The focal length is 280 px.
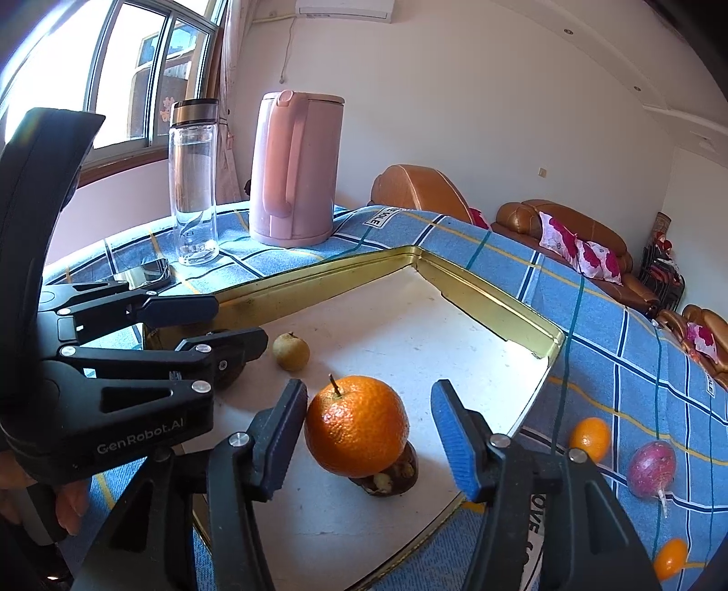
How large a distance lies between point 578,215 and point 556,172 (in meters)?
0.485

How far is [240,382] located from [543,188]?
299.3cm

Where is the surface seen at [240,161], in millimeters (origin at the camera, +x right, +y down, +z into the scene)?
(-1111, -1331, 2010)

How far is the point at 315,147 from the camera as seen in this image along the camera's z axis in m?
0.317

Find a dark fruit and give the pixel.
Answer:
[388, 478]

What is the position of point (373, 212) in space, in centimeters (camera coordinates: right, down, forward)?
(0.9, -16.0, 42.8)

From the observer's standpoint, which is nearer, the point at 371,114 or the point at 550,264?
the point at 550,264

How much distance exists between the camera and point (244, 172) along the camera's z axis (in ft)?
6.760

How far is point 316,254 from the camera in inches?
13.98

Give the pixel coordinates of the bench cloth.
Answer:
(638,390)

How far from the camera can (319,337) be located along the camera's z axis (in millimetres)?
224

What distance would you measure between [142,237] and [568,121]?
328.1 cm

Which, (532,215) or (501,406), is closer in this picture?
(501,406)

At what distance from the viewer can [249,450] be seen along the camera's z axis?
70mm

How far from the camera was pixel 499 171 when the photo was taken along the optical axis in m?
2.117

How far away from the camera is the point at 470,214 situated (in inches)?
45.66

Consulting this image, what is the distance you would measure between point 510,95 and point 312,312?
276.9 centimetres

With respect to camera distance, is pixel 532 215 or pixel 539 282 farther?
pixel 532 215

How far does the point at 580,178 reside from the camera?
2.055 m
